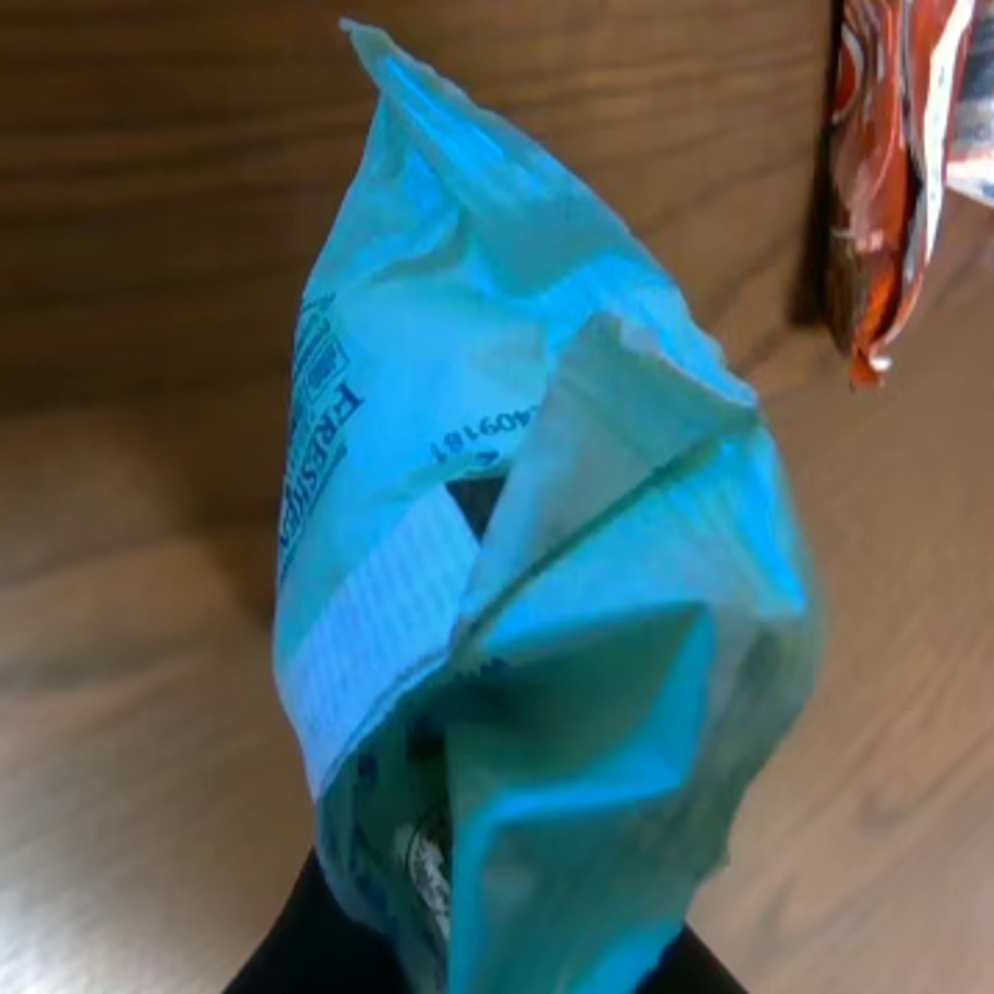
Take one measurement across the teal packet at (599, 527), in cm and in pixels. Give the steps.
Real size ≈ 4.6 cm
Edge pixels: (284, 500), (804, 546)
Size in the image = √((804 − 284)² + (546 − 500)²) = 522 px
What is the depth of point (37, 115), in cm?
13.0
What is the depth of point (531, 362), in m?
0.08
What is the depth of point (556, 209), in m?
0.09
